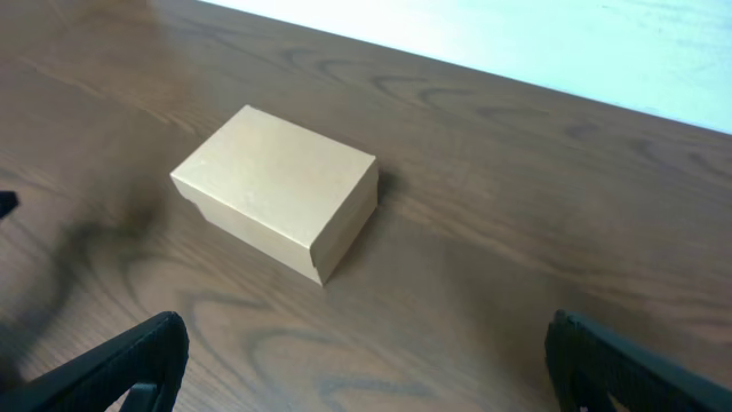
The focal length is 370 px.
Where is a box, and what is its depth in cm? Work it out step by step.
Position in the image: (278, 183)
Opposite edges: (206, 141), (361, 228)
Apparent size = √((361 - 206)² + (228 - 141)²) = 178 px
Actual size ≈ 21.1 cm
Distance from the camera = focal length × actual size / apparent size = 370 × 21.1 / 178 = 43.9 cm
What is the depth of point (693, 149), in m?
0.53
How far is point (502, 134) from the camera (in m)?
0.57
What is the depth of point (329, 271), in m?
0.44
